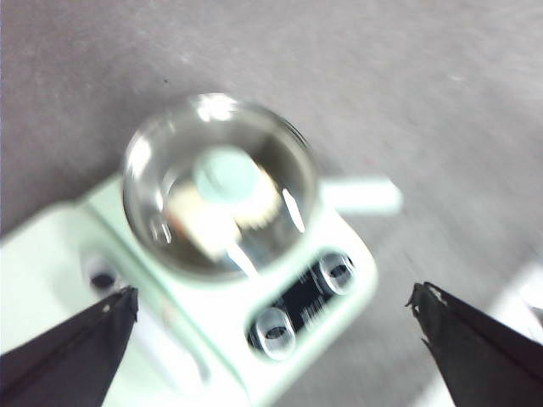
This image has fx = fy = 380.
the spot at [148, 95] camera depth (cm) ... 45.7
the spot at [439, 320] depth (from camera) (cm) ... 10.5
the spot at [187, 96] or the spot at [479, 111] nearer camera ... spot at [187, 96]
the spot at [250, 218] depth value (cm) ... 30.9
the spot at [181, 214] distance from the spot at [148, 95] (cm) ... 22.4
